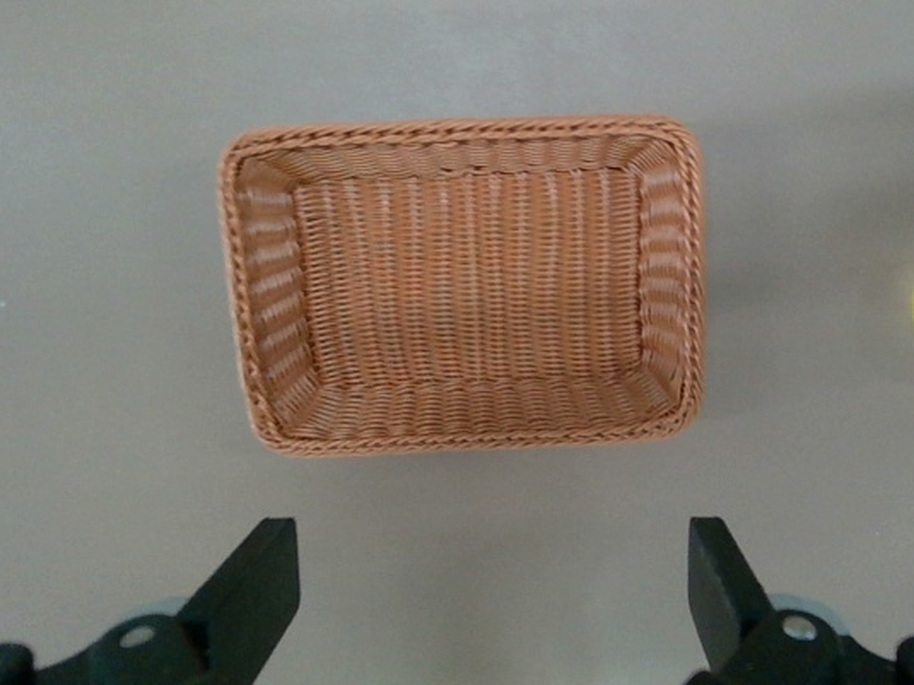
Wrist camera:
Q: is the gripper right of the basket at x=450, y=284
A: yes
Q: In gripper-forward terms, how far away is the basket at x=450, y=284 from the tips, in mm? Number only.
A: 378
